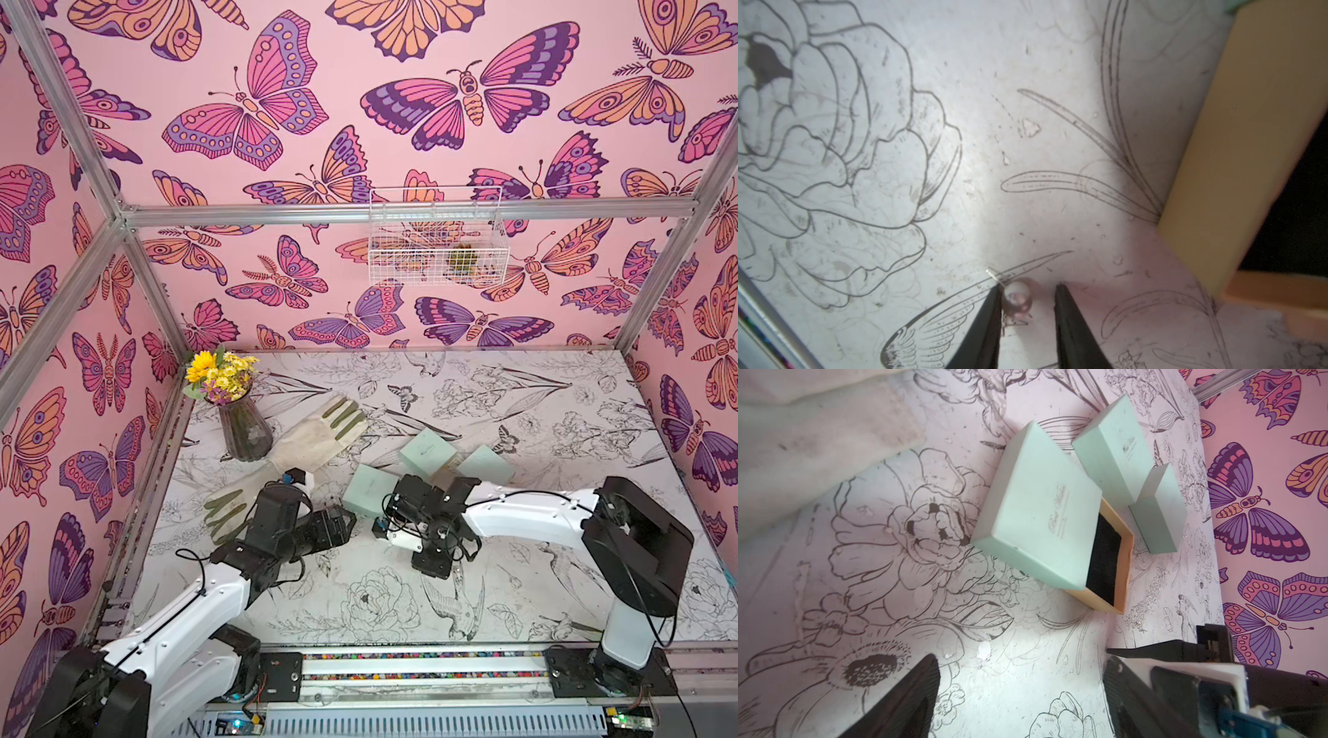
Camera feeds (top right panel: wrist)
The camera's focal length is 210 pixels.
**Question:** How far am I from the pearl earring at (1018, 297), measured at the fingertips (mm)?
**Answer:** 5

